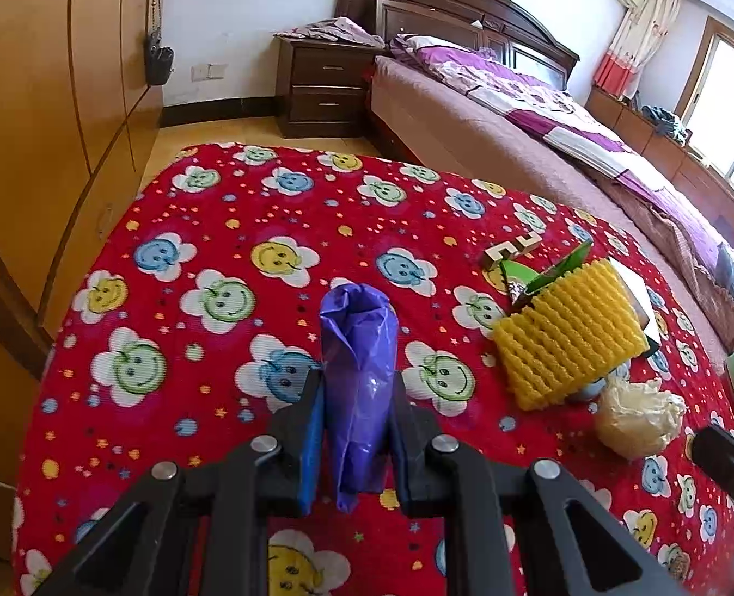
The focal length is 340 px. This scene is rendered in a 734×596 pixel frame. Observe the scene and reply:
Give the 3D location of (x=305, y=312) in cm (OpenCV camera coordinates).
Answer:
(-3.1, 0.8, 16.6)

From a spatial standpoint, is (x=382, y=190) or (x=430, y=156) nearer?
(x=382, y=190)

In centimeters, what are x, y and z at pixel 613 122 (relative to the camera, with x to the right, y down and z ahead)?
(230.9, -162.1, 216.0)

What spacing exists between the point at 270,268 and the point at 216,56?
1761 millimetres

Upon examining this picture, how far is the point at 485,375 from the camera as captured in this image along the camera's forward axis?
16.2 cm

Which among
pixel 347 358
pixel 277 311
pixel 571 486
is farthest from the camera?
pixel 277 311

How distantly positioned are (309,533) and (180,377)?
3.34 inches

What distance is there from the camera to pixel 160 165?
116.5cm

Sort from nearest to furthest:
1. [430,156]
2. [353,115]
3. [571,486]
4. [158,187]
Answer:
[571,486]
[158,187]
[430,156]
[353,115]

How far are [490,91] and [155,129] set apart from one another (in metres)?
1.501

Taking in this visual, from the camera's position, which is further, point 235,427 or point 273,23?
point 273,23

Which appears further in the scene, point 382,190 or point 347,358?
point 382,190

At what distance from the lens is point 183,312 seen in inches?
5.87

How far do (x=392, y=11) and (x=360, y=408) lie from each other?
196.3 centimetres

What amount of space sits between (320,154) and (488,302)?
191 mm

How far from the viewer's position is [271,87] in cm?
150.6

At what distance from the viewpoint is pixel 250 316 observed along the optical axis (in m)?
0.157

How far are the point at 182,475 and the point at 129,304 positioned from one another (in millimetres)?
119

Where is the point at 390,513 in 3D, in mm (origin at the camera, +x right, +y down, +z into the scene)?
(10, 84, 111)

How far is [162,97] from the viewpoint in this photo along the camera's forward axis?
126.8 centimetres

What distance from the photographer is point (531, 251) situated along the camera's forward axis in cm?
24.9

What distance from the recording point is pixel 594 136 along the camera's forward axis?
122.1cm

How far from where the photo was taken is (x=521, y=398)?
147 mm
